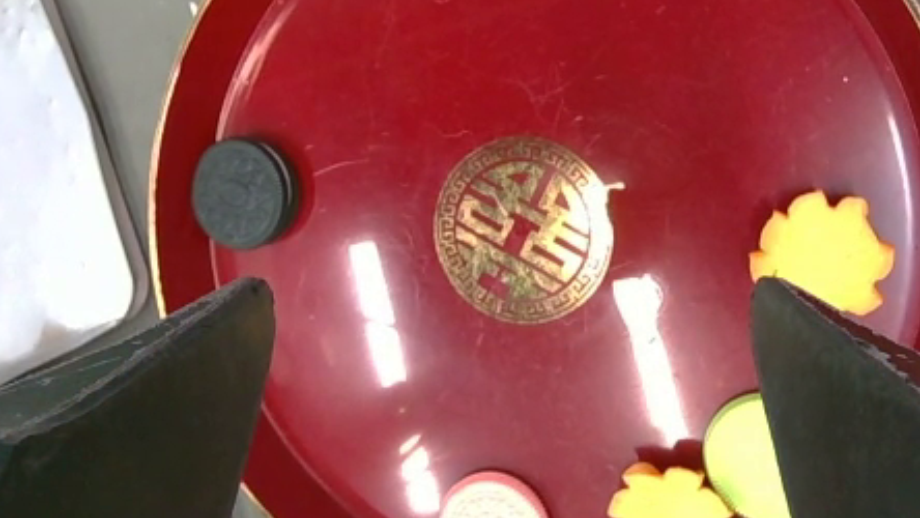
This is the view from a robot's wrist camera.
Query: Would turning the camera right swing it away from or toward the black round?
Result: away from
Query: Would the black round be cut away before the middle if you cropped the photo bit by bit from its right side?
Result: no
